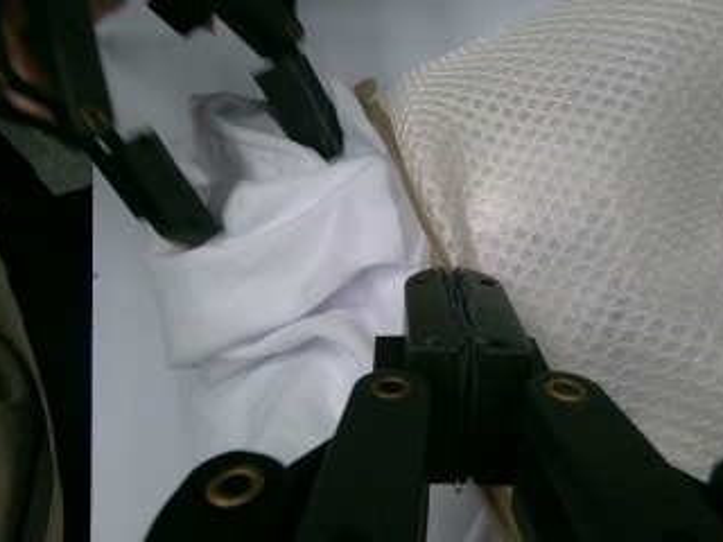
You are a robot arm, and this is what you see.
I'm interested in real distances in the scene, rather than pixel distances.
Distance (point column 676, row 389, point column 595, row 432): 107 millimetres.
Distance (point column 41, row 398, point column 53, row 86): 250 millimetres.
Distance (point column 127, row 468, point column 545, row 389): 202 millimetres.
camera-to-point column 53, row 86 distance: 137 millimetres.
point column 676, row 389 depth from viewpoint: 142 millimetres.
